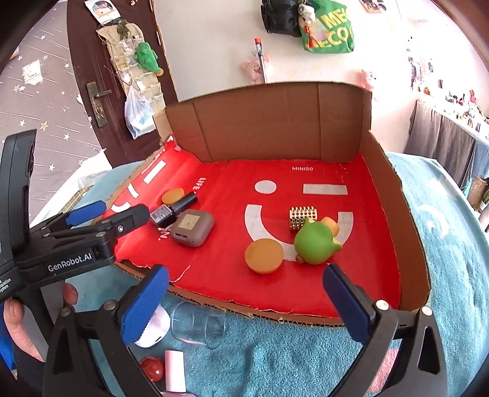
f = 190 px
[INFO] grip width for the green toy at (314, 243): 3.8 cm.
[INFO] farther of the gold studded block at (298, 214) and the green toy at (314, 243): The gold studded block.
